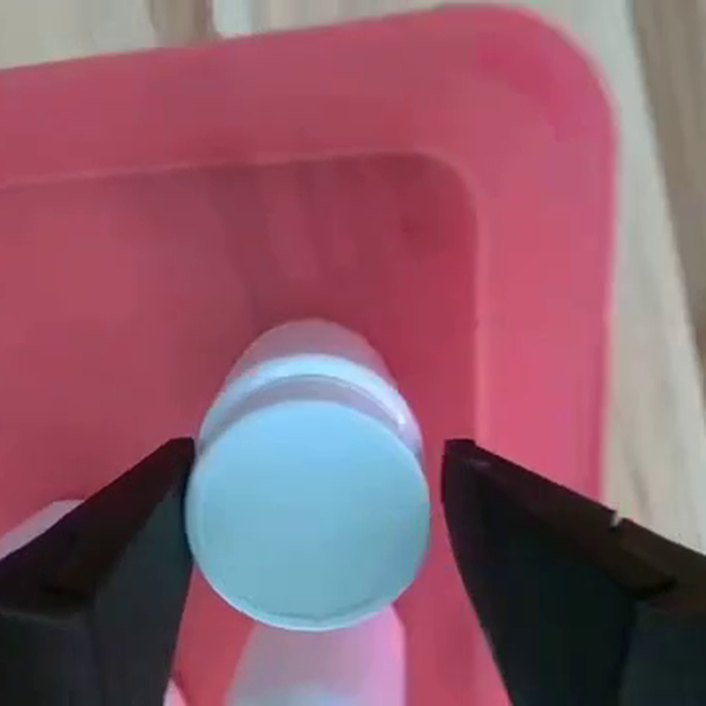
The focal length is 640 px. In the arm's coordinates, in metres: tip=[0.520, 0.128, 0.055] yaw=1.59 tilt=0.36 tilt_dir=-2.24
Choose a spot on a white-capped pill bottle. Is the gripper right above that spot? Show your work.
White-capped pill bottle: pixel (308, 497)
Going straight down, the gripper lands at: (329, 462)
Offset right in the picture ≈ -0.001 m
Offset up in the picture ≈ -0.001 m
Picture right, in the arm's axes = (cos(yaw), sin(yaw)) = (cos(1.59), sin(1.59)) = (-0.019, 1.000)
Picture up, in the arm's axes = (-sin(yaw), cos(yaw)) = (-1.000, -0.019)
Move = offset right · picture right + offset up · picture up = -0.001 · (-0.019, 1.000) + (-0.001) · (-1.000, -0.019) = (0.001, -0.001) m
Goal = tip + move = (0.520, 0.128) + (0.001, -0.001) = (0.521, 0.127) m
Distance to move = √(0.001² + (-0.001)²) = 0.001 m
Lined up (within 0.02 m)? 0.001 < 0.02, so yes
